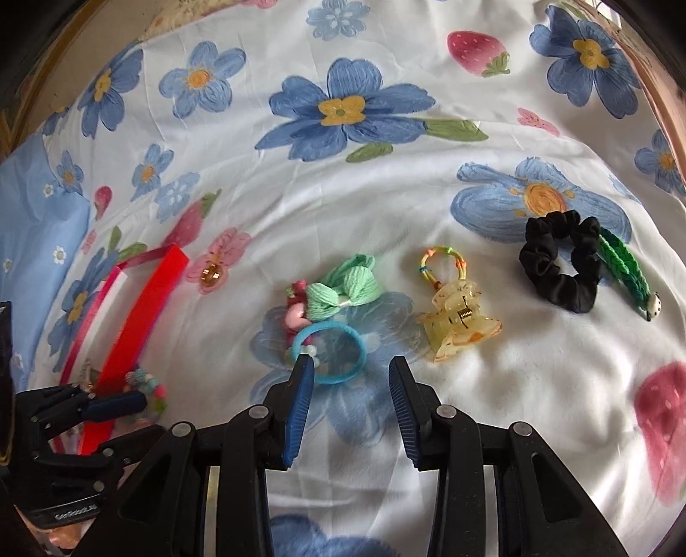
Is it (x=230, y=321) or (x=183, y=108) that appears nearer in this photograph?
(x=230, y=321)

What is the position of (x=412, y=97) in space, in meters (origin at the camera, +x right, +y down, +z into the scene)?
(0.100, -0.304, 0.317)

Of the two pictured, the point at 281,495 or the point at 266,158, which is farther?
the point at 266,158

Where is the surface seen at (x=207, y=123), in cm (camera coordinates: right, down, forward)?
(-26.8, -32.6, 37.5)

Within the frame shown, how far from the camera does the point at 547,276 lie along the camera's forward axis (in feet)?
0.383

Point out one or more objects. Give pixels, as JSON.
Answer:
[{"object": "blue hair tie", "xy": [331, 352]}]

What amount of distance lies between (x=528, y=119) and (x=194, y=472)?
0.502m

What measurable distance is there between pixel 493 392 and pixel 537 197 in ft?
0.562

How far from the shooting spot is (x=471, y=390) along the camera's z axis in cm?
11.5

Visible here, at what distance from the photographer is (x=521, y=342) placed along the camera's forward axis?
0.388 ft

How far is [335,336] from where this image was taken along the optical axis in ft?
0.495

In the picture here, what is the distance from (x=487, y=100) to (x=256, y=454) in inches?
19.24

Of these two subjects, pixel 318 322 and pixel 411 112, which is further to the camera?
pixel 411 112

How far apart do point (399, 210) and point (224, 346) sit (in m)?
0.159

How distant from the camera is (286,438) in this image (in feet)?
0.232

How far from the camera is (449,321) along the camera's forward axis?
4.75 inches

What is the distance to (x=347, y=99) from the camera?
0.343 meters

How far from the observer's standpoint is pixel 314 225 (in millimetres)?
210
